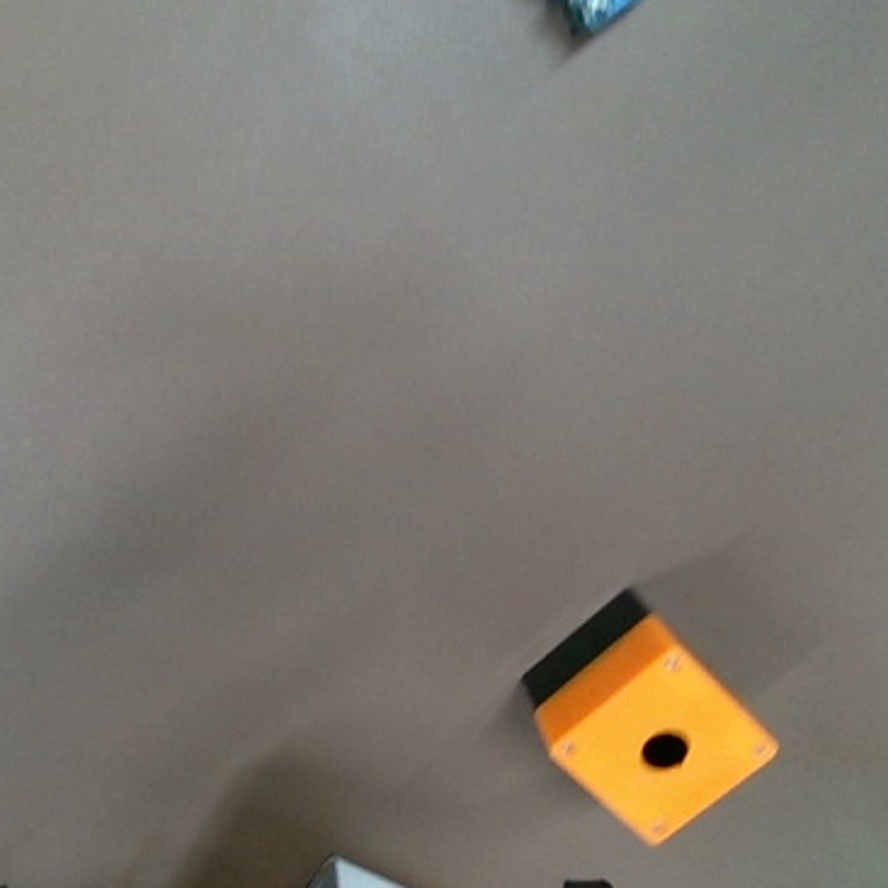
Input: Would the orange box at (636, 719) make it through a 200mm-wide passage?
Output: Yep
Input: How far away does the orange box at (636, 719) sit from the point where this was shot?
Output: Approx. 16.0in
